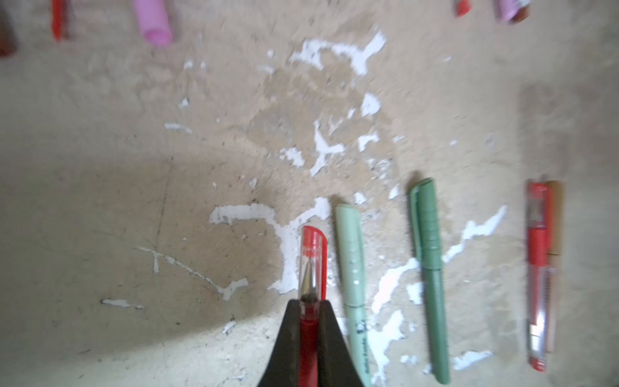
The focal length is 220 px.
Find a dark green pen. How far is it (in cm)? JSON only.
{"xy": [422, 196], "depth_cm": 14.6}
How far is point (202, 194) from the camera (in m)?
0.12
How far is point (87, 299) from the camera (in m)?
0.10
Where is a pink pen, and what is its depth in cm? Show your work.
Location: (151, 15)
Edges: (138, 25), (167, 18)
Size in pixels = √((167 - 138)² + (25 - 18)²) = 30 px
True size ≈ 1.3 cm
Depth = focal length · true size / size in pixels = 220 · 1.3 / 30 = 9.5 cm
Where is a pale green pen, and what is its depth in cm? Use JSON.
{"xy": [347, 214], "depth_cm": 13.0}
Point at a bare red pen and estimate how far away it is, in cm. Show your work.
Location: (538, 190)
Edges: (538, 183), (538, 370)
Size in pixels = 370 - 183 = 187 px
True size ≈ 14.9 cm
Depth = focal length · true size / size in pixels = 220 · 14.9 / 187 = 17.5 cm
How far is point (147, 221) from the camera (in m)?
0.11
